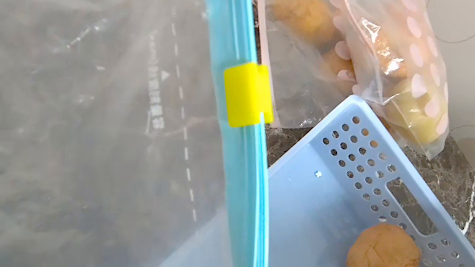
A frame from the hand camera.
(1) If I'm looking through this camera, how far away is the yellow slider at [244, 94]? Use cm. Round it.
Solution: Its depth is about 9 cm.
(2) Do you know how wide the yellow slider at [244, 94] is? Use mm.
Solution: That'd be about 12 mm.
